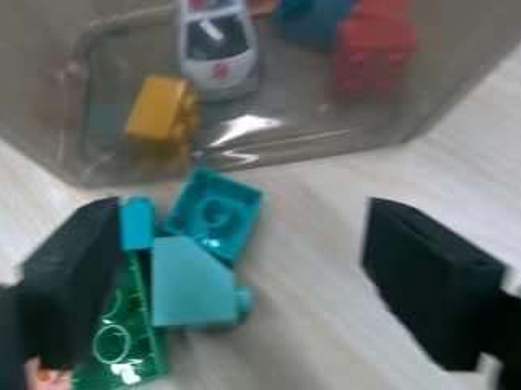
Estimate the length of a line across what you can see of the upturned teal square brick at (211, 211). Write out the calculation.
Actual size ≈ 3.3 cm
Endpoints: (180, 196), (250, 230)
Apparent size = √((250 - 180)² + (230 - 196)²) = 78 px
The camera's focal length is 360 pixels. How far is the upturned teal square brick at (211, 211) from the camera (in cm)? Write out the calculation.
Depth = focal length · actual size / apparent size = 360 · 3.3 / 78 = 15.2 cm
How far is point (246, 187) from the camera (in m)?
0.148
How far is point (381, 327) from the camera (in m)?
0.142
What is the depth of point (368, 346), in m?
0.140
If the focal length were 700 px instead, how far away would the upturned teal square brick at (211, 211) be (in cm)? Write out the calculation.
Depth = focal length · actual size / apparent size = 700 · 3.3 / 78 = 29.6 cm
